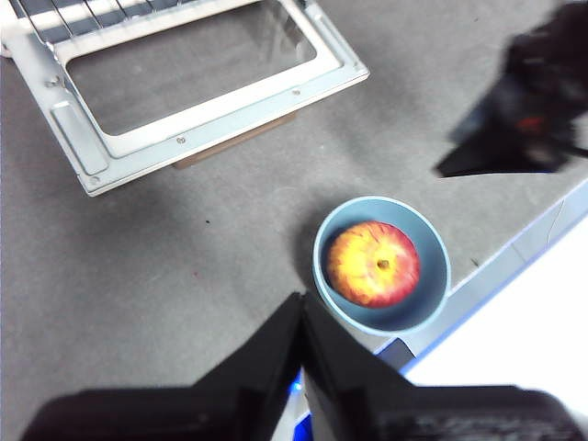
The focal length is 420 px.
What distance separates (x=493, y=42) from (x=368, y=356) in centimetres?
59.0

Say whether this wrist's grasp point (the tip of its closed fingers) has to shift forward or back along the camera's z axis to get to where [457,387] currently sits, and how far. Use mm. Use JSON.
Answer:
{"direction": "back", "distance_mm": 66}

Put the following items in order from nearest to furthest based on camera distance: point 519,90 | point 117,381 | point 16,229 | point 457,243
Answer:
point 519,90, point 117,381, point 16,229, point 457,243

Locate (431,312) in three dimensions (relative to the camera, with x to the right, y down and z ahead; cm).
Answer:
(10.7, 7.5, 34.2)

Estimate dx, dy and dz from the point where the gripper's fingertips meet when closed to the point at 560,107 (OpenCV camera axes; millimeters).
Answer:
(151, -96, 122)

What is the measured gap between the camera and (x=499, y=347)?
40.6 centimetres

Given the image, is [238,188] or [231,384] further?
[238,188]

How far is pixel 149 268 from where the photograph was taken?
0.356 m

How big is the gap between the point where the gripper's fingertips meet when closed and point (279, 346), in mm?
30

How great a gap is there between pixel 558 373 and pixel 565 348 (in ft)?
0.093

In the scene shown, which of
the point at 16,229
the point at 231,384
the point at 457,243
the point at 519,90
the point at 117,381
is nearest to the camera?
the point at 231,384

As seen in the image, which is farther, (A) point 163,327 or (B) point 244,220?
(B) point 244,220

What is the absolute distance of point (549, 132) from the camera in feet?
0.837

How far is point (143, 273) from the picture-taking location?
0.354m

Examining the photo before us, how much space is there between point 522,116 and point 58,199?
362 millimetres

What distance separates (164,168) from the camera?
392 millimetres

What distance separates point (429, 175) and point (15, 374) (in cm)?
41.8

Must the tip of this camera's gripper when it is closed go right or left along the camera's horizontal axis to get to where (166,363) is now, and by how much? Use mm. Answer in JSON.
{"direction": "left", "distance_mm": 108}

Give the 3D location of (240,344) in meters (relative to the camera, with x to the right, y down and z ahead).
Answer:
(-0.051, 0.103, 0.351)

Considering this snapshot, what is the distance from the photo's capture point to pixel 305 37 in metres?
0.438

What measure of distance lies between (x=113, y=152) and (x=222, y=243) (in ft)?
0.388

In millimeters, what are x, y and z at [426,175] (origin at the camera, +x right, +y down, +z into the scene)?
(138, -51, 459)

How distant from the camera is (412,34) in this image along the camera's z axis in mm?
528

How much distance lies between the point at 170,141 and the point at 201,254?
102 millimetres

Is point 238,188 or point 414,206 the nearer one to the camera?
point 238,188

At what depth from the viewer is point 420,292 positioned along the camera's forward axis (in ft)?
1.222

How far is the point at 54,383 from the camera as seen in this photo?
0.311 m
